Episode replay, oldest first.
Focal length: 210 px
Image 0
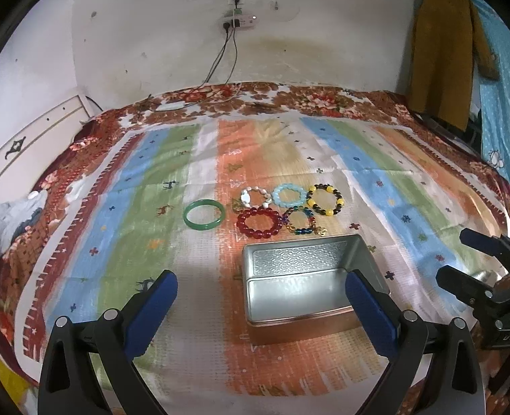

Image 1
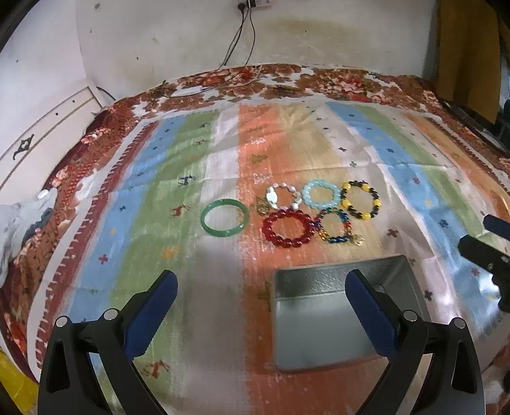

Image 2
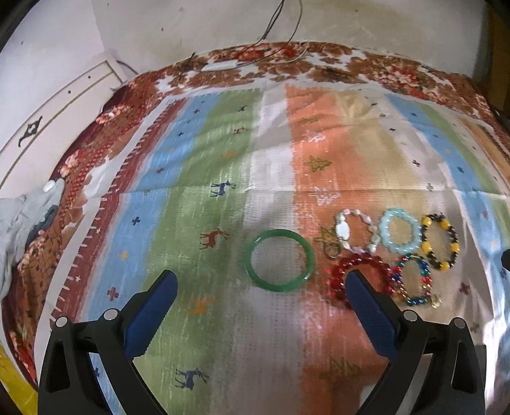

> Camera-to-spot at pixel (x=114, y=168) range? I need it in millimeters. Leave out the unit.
378
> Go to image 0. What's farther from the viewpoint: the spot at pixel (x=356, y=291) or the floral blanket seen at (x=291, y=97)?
floral blanket seen at (x=291, y=97)
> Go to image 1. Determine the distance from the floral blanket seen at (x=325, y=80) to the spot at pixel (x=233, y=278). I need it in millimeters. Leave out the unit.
926
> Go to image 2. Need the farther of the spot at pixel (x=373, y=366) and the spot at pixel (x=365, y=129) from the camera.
spot at pixel (x=365, y=129)
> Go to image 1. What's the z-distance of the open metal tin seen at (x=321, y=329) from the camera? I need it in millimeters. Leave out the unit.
181
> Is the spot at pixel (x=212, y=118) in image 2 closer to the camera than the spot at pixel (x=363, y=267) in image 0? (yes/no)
No.
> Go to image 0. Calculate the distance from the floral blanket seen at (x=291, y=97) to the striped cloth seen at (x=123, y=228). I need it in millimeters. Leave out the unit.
916
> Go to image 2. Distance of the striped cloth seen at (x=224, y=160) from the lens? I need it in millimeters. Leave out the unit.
328
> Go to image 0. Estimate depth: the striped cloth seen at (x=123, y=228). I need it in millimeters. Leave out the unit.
319
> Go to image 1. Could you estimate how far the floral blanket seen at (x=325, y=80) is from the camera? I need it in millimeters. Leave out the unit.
778
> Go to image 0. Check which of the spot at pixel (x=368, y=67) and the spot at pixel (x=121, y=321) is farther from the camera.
spot at pixel (x=368, y=67)
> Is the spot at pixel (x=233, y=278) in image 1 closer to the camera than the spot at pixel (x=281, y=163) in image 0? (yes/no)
Yes.
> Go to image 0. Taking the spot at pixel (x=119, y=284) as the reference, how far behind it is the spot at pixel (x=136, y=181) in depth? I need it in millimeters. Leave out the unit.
200
